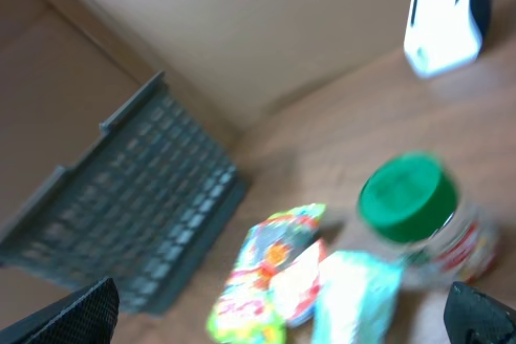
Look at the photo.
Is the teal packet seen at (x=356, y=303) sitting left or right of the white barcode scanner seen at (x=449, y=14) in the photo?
left
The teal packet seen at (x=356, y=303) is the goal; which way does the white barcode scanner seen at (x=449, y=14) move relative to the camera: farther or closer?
closer
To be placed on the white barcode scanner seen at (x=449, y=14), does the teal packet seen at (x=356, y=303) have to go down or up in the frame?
up
